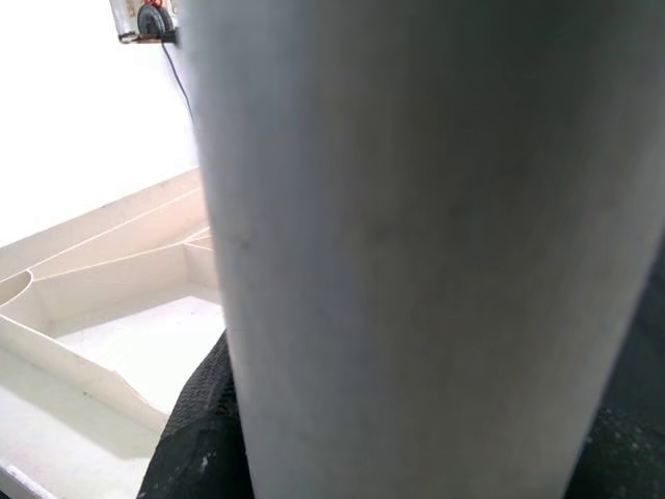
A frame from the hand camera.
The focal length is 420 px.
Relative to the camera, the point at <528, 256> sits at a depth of 1.8 inches.
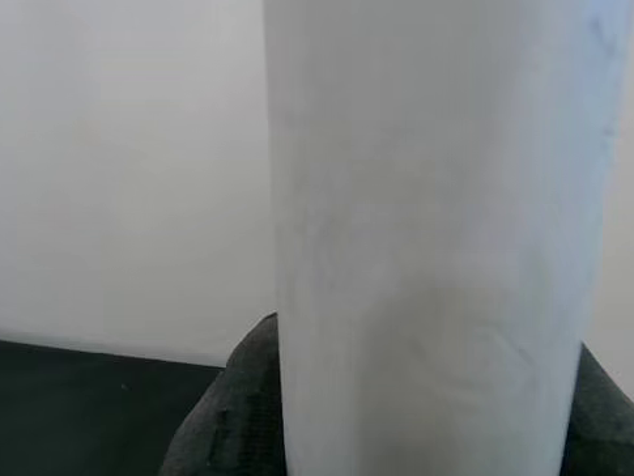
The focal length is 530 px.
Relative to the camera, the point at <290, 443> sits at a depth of 2.5 inches.
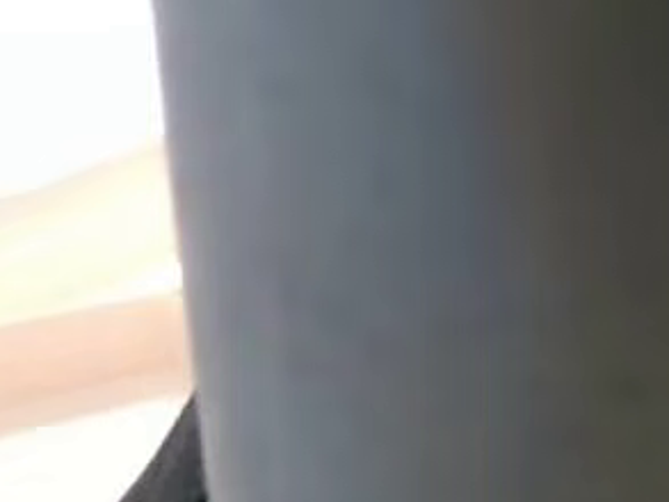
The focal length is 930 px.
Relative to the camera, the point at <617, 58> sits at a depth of 1.6 inches.
